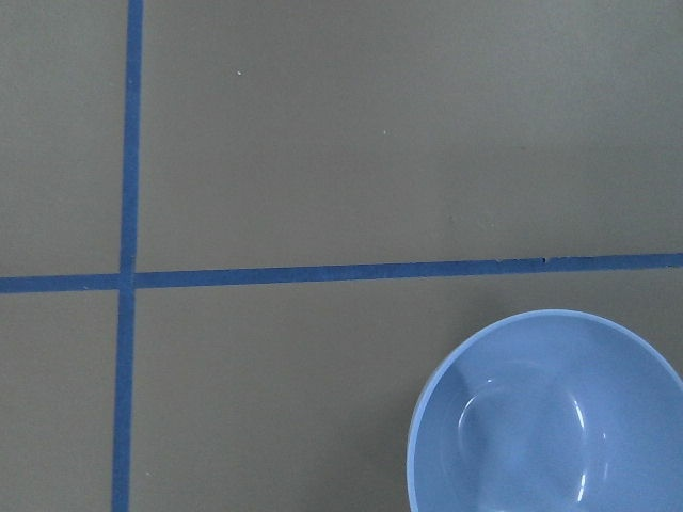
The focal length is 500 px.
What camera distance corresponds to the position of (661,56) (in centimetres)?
35.1

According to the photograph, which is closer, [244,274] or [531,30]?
[244,274]

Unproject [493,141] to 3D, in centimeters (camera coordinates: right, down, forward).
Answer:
(10.1, -7.9, 33.1)

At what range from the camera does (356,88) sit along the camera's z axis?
1.082ft

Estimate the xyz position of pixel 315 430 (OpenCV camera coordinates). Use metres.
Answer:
(-0.016, 0.102, 0.296)

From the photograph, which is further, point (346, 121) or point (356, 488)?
point (346, 121)

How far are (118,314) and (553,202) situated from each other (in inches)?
11.18

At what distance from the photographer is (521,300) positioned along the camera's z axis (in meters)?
0.317

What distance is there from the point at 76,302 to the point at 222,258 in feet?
0.294

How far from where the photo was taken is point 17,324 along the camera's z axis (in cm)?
29.3

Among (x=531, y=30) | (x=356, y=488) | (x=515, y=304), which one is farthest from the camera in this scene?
(x=531, y=30)

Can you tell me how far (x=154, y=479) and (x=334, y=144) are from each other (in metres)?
0.230

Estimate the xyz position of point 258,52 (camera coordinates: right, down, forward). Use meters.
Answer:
(-0.055, -0.137, 0.329)

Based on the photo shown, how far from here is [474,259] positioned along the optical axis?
31.9 cm

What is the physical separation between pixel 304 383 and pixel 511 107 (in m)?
0.228

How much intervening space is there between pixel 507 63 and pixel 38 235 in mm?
323

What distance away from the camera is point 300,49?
1.087ft

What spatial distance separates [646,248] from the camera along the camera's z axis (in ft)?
1.077

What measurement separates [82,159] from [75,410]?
0.498ft

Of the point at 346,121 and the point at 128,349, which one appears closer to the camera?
the point at 128,349

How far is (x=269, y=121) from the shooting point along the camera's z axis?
12.68 inches

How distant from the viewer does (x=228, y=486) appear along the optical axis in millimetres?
288

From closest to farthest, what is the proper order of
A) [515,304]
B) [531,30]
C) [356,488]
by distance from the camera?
[356,488] < [515,304] < [531,30]
